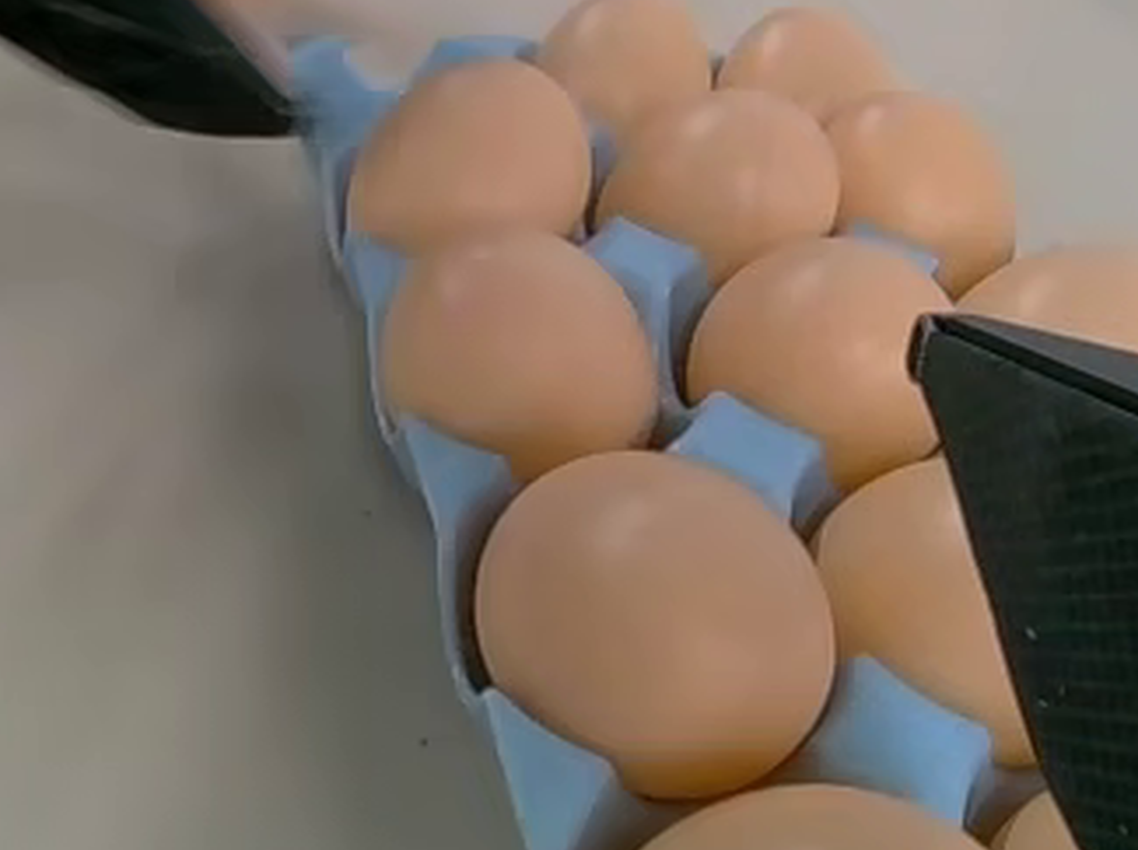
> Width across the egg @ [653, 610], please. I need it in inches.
1.8 in
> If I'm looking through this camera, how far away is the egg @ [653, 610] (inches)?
6.7 in
